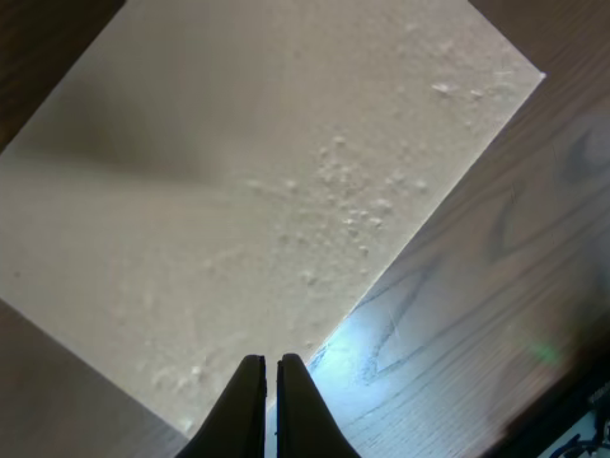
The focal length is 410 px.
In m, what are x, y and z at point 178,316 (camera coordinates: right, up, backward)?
(-0.052, -0.036, -0.166)

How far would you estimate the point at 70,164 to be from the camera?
14.3 cm

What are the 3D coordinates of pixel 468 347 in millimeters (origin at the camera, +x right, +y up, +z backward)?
(136, -100, -358)

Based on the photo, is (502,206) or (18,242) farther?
(502,206)

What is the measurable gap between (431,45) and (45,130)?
154mm

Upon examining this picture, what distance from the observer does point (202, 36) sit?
14.8cm

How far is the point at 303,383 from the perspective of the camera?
0.078 metres

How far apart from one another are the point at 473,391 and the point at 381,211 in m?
0.267

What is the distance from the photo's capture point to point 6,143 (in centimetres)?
21.8

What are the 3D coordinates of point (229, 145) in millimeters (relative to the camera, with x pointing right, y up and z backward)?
(-30, 32, -159)

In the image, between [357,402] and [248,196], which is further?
[357,402]

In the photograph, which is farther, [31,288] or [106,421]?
[106,421]

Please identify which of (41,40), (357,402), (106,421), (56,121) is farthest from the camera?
(357,402)

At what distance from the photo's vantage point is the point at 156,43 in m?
0.144

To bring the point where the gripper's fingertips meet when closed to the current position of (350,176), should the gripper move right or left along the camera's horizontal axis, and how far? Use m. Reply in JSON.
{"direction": "right", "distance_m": 0.028}

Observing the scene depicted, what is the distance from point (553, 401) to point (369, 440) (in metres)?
0.190

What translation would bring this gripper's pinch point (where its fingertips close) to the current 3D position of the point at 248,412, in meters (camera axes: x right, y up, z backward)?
(0.000, 0.004, 0.028)

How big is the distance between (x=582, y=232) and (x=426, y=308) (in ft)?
0.514

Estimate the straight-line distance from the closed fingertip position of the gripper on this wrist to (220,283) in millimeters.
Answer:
79

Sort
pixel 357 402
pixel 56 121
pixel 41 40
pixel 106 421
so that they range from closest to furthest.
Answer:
1. pixel 56 121
2. pixel 41 40
3. pixel 106 421
4. pixel 357 402

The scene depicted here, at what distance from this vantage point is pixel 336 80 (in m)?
0.167

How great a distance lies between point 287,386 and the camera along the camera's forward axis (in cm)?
7.6

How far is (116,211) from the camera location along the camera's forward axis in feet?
0.495

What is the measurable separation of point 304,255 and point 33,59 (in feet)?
0.612

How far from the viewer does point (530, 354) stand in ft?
1.255

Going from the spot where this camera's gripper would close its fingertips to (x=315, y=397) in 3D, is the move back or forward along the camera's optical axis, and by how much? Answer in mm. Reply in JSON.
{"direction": "back", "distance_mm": 22}

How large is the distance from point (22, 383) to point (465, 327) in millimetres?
330
